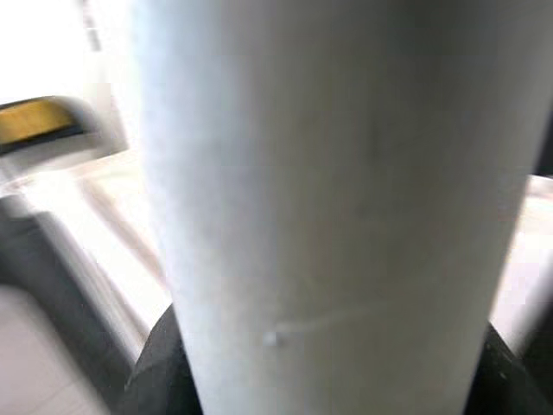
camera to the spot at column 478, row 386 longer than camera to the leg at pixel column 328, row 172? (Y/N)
Y.

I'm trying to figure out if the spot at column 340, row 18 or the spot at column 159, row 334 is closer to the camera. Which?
The spot at column 340, row 18.

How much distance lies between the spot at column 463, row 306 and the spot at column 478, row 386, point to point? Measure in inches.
0.8 in.

